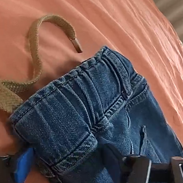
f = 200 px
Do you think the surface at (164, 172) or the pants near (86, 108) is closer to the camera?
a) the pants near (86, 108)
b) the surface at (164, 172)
b)
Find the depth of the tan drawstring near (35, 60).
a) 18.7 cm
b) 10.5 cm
a)
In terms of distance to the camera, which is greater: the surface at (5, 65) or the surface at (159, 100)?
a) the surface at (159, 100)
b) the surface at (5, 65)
a)
